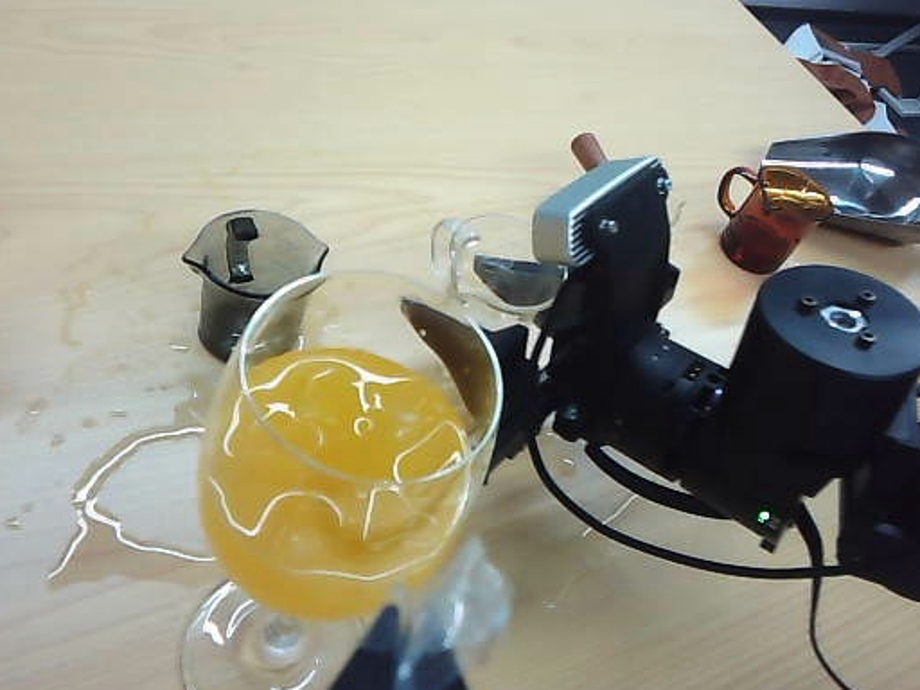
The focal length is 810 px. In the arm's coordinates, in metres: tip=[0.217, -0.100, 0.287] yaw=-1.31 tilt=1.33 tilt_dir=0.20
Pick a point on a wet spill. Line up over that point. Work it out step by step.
Wet spill: pixel (121, 491)
Going straight down, the gripper lands: below the picture
Gap right in the picture ≈ -0.099 m
Gap up in the picture ≈ 0.163 m
Picture right, in the arm's axes = (cos(yaw), sin(yaw)) = (cos(-1.31), sin(-1.31)) = (0.258, -0.966)
Picture up, in the arm's axes = (-sin(yaw), cos(yaw)) = (0.966, 0.258)
Move = gap right × picture right + gap up × picture up = -0.099 × (0.258, -0.966) + 0.163 × (0.966, 0.258) = (0.132, 0.138) m
Goal = tip + move = (0.217, -0.100) + (0.132, 0.138) = (0.349, 0.038) m
Distance to move = √(0.132² + 0.138²) = 0.191 m
Lined up already (within 0.02 m)? 0.191 ≥ 0.02, so no
